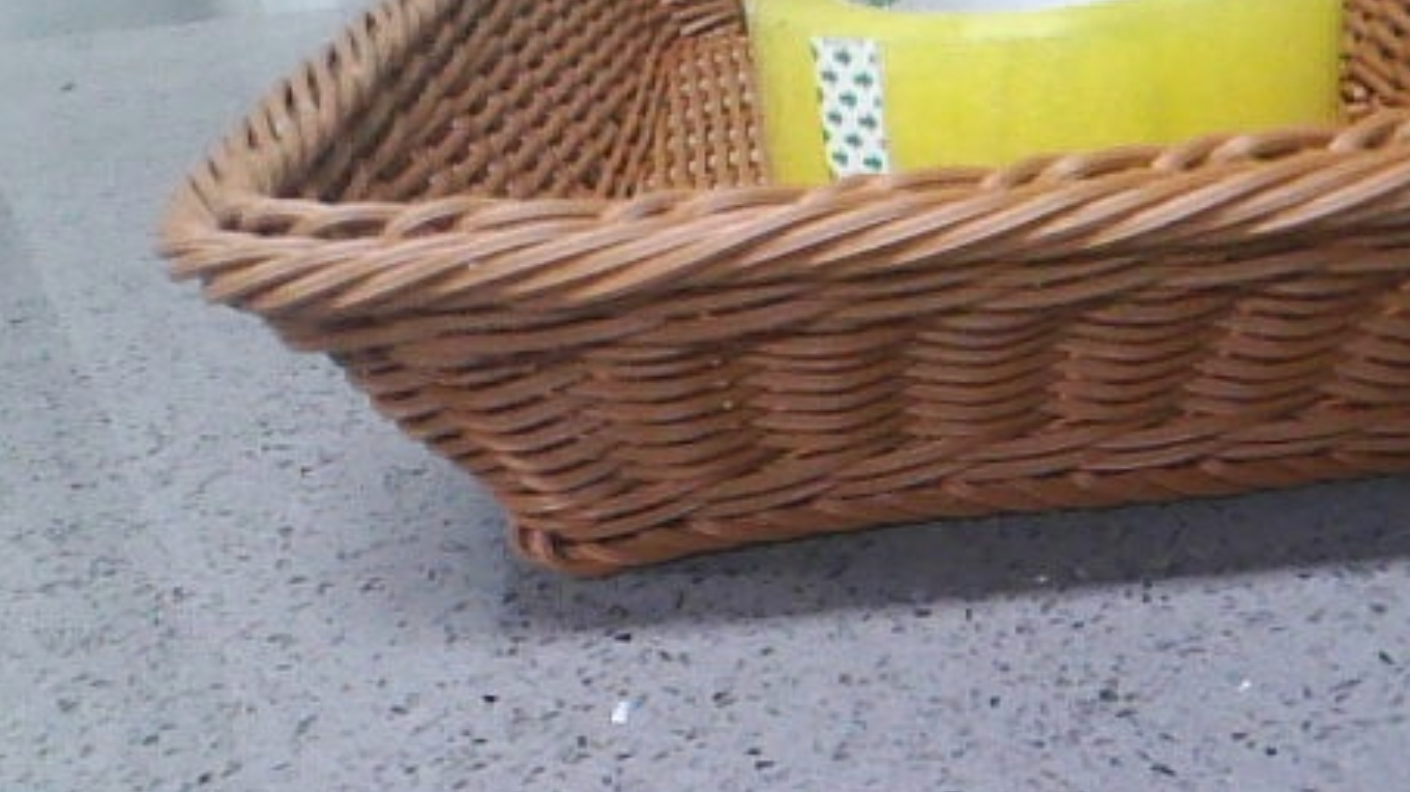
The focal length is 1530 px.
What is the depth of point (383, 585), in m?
0.252
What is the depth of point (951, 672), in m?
0.218
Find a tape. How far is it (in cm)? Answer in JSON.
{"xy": [1048, 38], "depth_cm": 24.6}
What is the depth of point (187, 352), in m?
0.338
